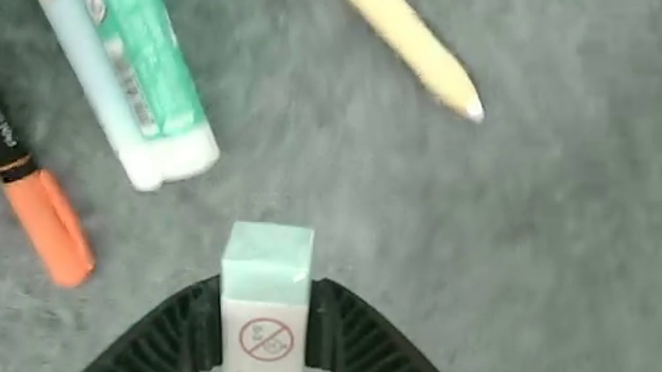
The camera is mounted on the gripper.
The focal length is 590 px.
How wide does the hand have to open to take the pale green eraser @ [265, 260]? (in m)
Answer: 0.017 m
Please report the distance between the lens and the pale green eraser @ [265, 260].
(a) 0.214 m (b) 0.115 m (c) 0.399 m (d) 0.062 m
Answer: b
